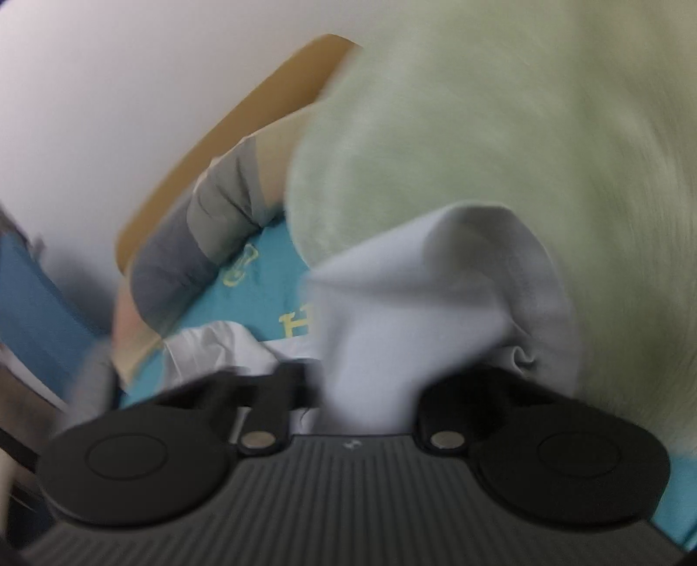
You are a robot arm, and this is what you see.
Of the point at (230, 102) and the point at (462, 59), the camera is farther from the point at (230, 102).
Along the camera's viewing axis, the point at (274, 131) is 44.6 cm out.
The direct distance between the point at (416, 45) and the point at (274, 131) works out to 38.0 cm.
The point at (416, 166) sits 11.8 cm from the camera.
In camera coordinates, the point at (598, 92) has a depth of 6.5 cm.
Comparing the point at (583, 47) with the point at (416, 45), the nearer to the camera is the point at (583, 47).
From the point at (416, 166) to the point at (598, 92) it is 7.3 cm.
